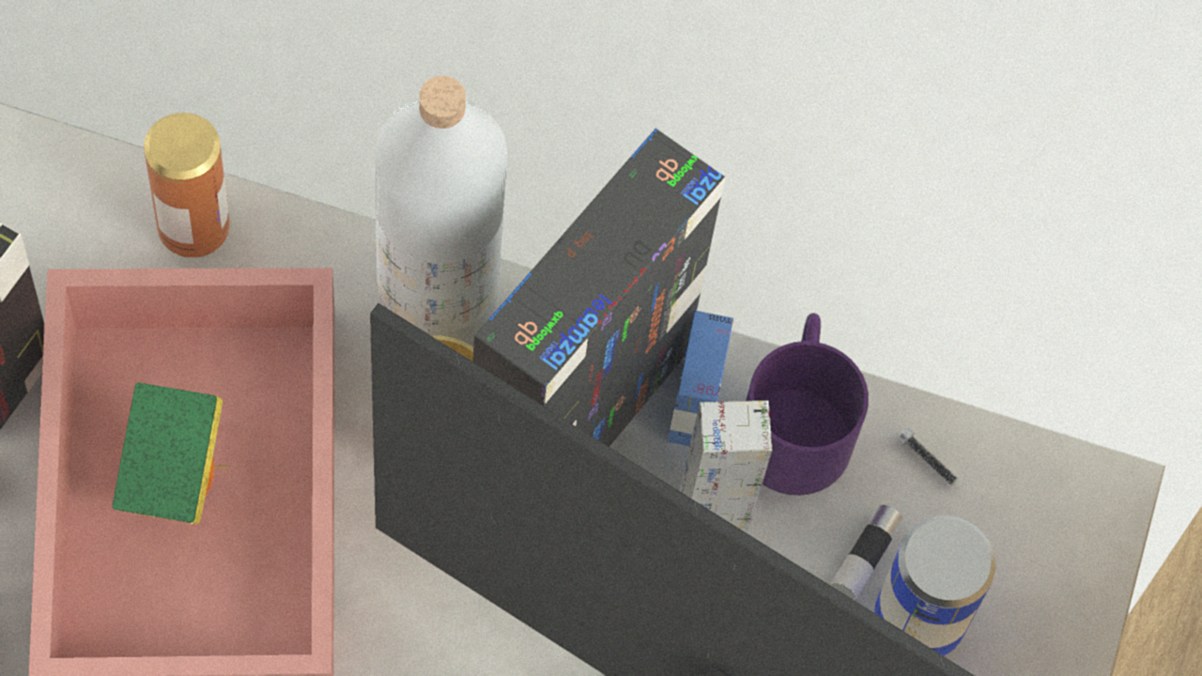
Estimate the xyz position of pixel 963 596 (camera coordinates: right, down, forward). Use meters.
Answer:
(0.242, 0.173, 2.009)

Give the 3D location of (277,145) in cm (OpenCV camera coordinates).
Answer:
(-32.0, -19.0, 298.3)

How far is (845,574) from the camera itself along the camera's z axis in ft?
6.953

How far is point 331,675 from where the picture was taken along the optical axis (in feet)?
6.608

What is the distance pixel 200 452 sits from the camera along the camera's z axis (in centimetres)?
205.0

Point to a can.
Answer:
(937, 581)

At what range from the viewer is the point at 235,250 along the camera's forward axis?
2.216m

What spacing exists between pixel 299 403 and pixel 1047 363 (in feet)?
3.310

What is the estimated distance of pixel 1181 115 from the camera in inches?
120.39

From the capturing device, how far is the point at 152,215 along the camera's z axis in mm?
2224

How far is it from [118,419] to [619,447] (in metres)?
0.359

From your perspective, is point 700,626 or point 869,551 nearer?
point 700,626

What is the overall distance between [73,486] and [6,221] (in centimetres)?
21.9

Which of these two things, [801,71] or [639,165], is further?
[801,71]

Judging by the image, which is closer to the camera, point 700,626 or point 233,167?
point 700,626

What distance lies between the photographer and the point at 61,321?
2103 millimetres

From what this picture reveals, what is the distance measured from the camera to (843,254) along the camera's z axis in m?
2.971

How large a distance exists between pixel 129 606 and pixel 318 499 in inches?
6.27
